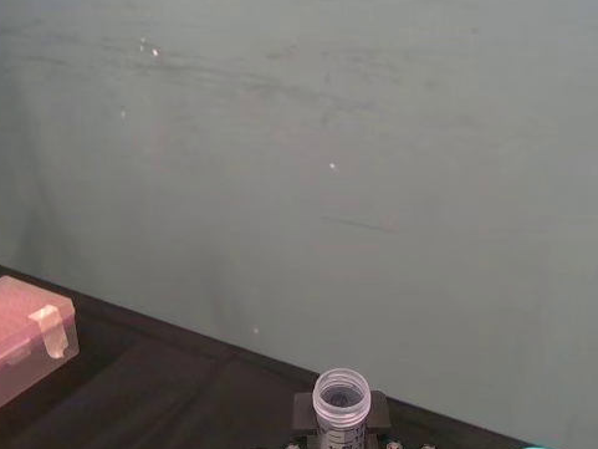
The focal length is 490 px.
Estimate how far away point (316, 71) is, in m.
0.662
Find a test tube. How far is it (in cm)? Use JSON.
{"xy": [342, 399], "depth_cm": 14.8}
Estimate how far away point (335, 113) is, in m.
0.676
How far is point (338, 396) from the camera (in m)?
0.148
